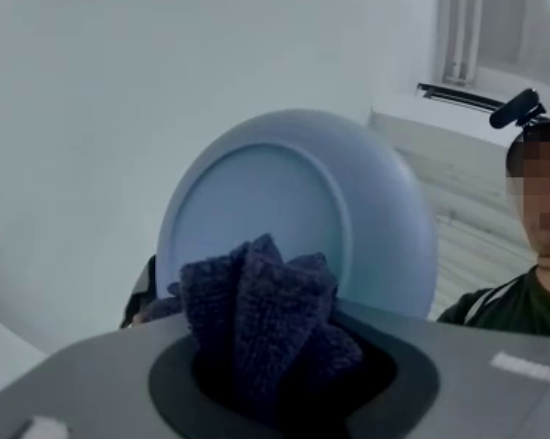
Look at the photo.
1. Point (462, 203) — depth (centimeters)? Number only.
131.7
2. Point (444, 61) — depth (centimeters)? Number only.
193.7
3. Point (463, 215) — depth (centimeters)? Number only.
135.6
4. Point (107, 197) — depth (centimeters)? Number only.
42.7
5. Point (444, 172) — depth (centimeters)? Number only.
129.0
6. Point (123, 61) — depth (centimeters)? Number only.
32.6
